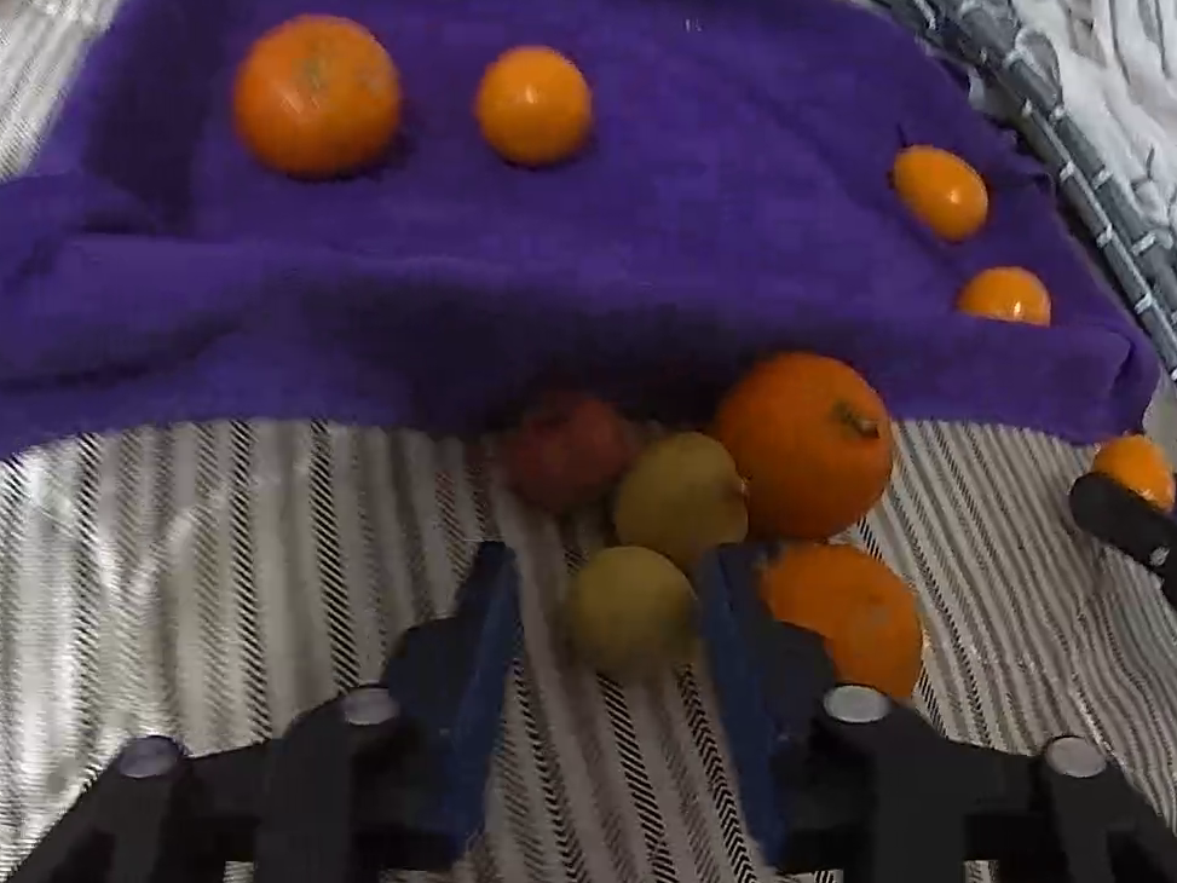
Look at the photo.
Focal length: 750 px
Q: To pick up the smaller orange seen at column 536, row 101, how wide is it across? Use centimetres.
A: 3 centimetres
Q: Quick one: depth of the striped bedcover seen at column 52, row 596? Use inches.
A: 4 inches
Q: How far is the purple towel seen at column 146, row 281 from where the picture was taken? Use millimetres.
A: 100 millimetres
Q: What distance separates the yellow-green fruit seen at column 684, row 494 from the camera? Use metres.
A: 0.14 metres
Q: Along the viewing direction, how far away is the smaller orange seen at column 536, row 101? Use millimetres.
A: 181 millimetres
